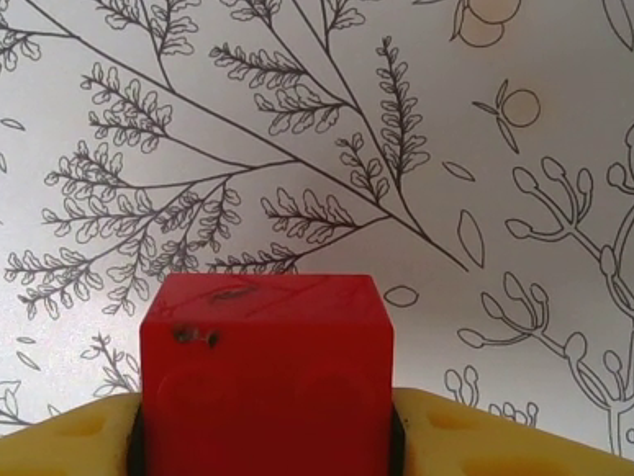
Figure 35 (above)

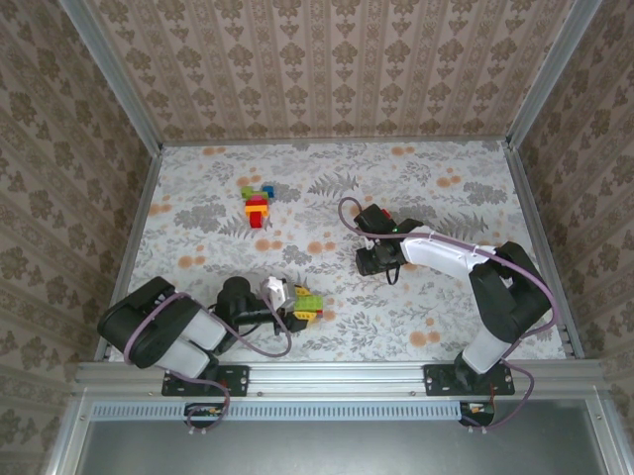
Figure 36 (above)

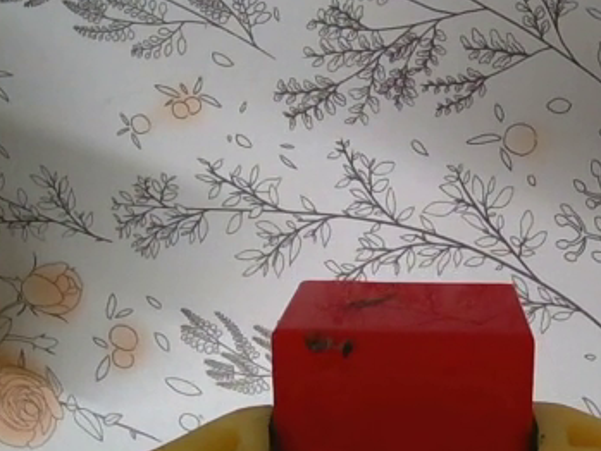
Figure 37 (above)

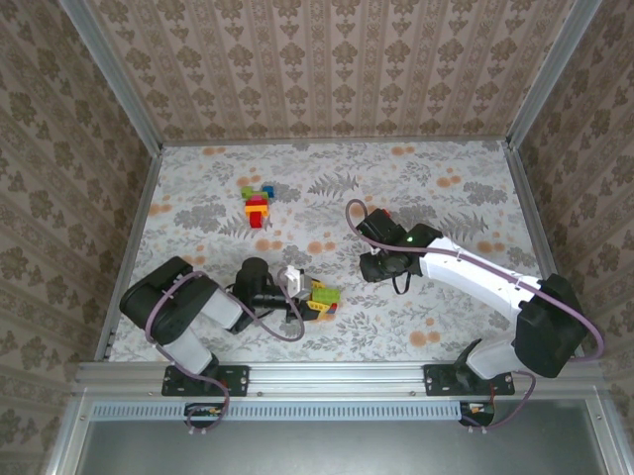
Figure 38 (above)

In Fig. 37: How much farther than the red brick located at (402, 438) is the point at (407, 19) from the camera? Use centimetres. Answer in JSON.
{"result_cm": 9.9}

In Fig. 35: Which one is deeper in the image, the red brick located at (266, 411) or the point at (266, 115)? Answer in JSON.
{"result": "point at (266, 115)"}

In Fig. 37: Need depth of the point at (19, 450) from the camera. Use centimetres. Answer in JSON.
{"result_cm": 22.6}

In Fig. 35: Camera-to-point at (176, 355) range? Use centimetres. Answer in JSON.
{"result_cm": 8.0}

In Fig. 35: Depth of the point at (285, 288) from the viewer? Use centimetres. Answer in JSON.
{"result_cm": 9.2}

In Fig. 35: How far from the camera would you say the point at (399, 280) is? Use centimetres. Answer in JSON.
{"result_cm": 12.6}

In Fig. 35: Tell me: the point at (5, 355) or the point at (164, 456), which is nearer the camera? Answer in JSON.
{"result": "point at (164, 456)"}

